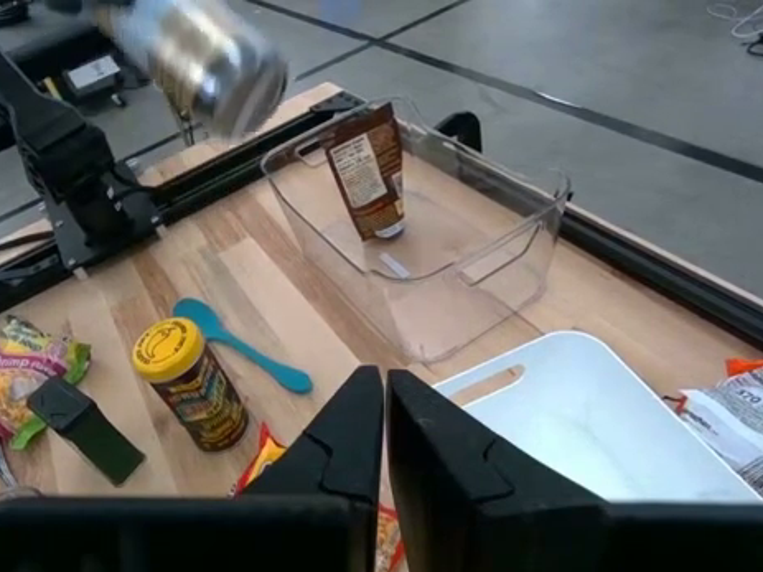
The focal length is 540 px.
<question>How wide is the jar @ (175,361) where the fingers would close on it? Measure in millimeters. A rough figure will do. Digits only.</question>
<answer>44</answer>
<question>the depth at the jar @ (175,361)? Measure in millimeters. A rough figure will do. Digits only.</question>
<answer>353</answer>
